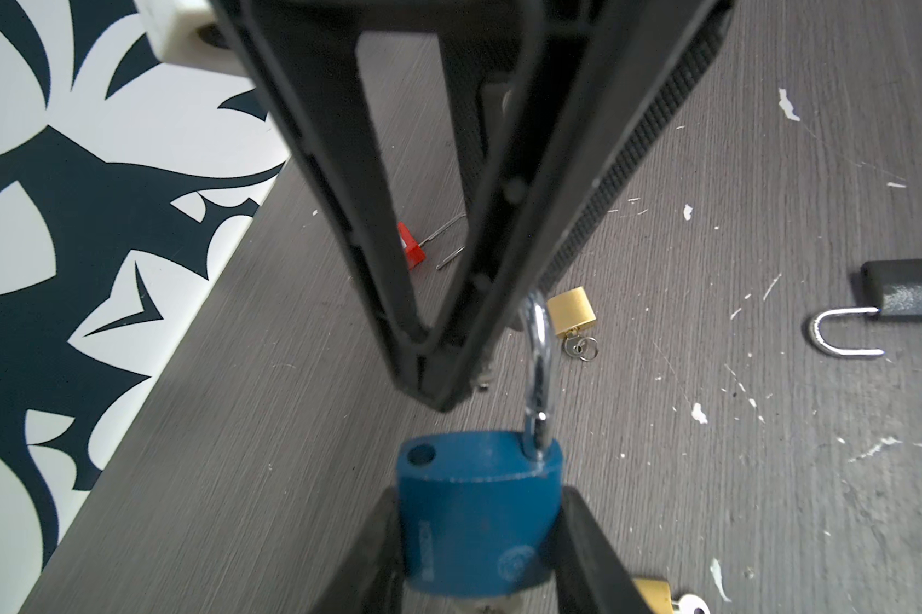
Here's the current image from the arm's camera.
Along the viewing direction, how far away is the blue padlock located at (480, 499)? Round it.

8 cm

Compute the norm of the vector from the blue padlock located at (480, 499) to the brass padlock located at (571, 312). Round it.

20 cm

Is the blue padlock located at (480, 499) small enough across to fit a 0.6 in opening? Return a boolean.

False

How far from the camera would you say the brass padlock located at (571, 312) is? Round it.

26 cm

